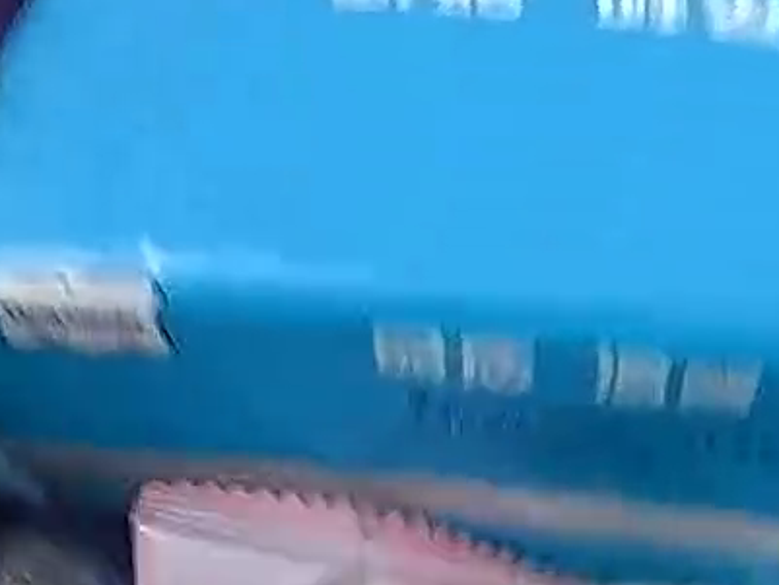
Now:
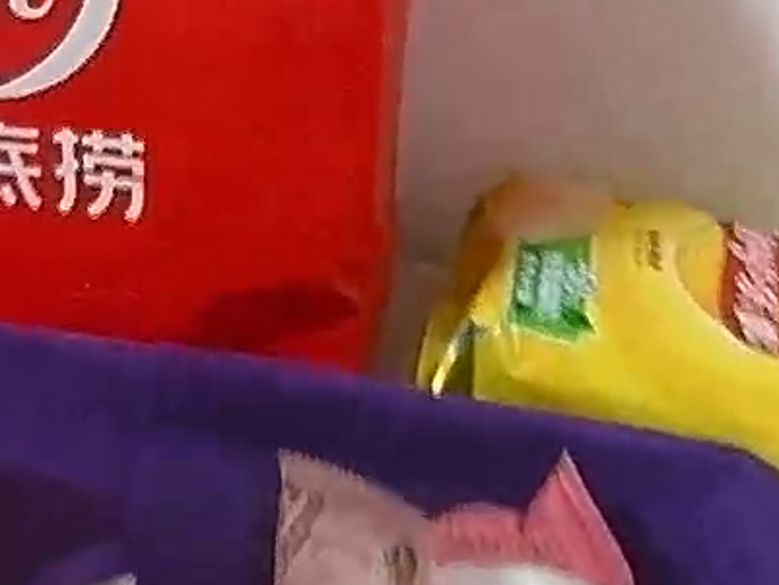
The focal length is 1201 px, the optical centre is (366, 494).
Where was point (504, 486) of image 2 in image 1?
out of view
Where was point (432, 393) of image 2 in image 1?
out of view
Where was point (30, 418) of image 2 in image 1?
out of view
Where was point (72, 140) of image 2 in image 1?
out of view
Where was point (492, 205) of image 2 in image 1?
out of view
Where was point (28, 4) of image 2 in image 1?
out of view
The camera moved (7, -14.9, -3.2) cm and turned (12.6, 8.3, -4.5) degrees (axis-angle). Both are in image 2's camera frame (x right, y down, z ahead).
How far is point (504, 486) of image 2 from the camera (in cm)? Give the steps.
Same point in image 1: out of view, so can't triangulate
Estimated depth: about 35.3 cm
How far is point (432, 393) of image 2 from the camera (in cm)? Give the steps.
Same point in image 1: out of view, so can't triangulate
Estimated depth: about 35.5 cm
